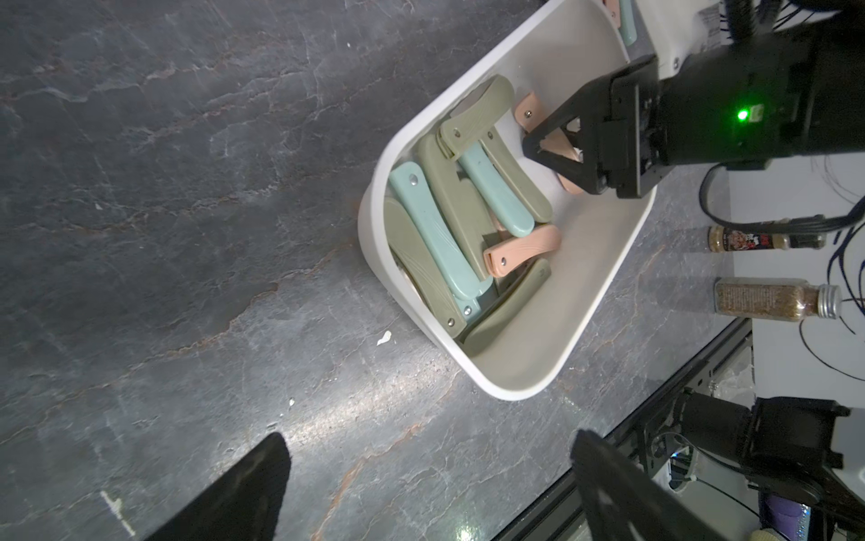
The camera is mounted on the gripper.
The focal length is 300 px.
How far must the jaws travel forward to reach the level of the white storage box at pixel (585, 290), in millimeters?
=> 126 mm.
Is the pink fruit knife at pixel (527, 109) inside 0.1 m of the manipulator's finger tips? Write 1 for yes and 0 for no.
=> 0
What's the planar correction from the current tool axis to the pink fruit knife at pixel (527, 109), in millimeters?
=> 81 mm right / 88 mm up.
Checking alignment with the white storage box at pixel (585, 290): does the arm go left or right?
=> Right.
